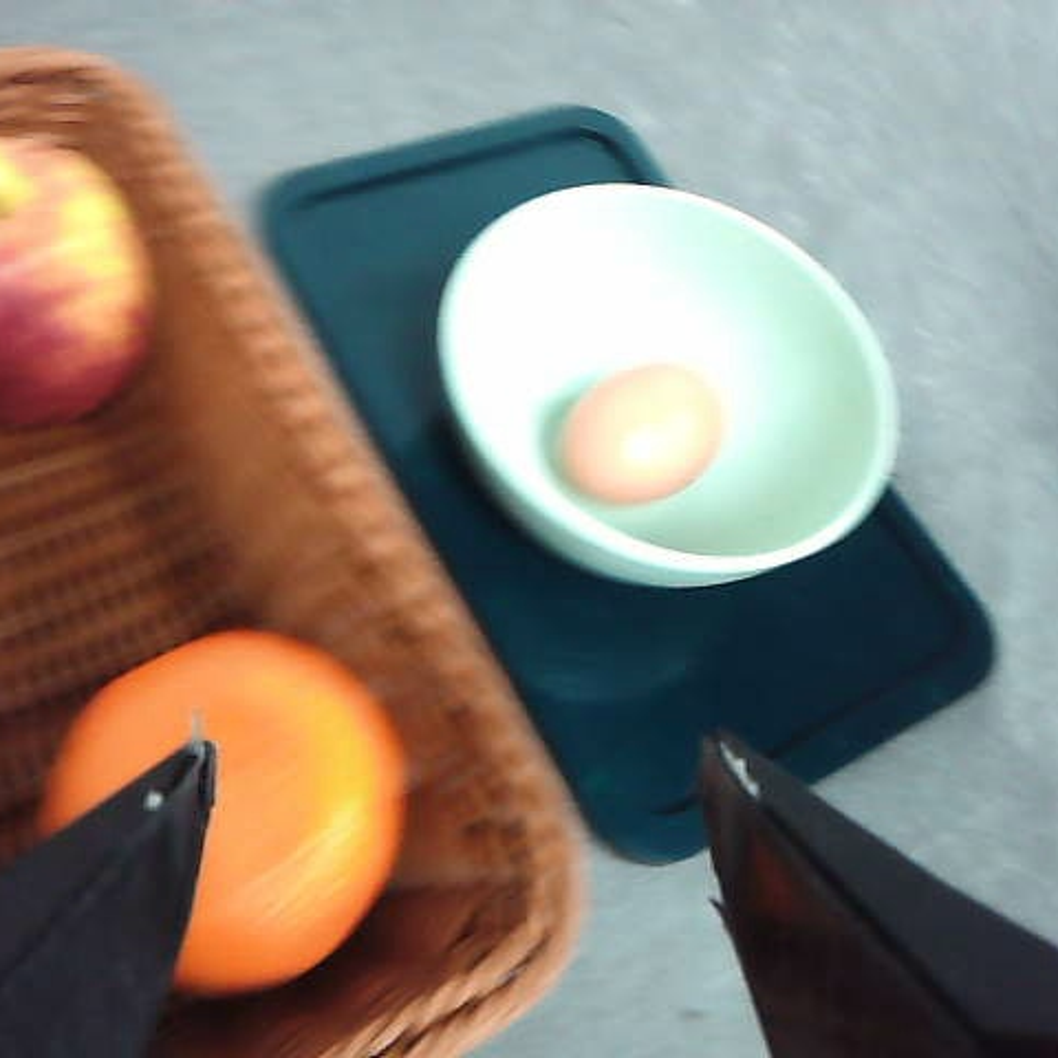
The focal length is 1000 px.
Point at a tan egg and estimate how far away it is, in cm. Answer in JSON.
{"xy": [642, 435], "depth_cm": 33.4}
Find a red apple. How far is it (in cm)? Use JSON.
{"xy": [1, 265], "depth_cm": 24.6}
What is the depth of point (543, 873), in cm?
22.3
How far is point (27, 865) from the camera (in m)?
0.095
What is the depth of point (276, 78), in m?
0.405
